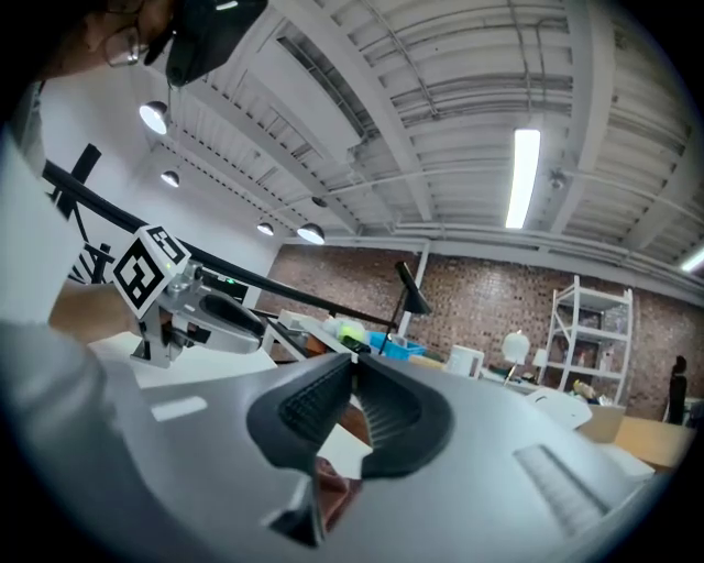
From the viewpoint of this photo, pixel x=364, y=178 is 2.2 metres away.
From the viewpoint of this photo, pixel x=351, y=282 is 3.6 metres away.
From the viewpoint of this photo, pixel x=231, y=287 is 5.3 metres away.
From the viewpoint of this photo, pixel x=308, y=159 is 2.5 metres away.
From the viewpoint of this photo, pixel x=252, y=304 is 5.8 metres away.
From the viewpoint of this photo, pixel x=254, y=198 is 4.6 metres away.
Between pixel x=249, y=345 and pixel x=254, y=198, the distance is 6.0 metres.
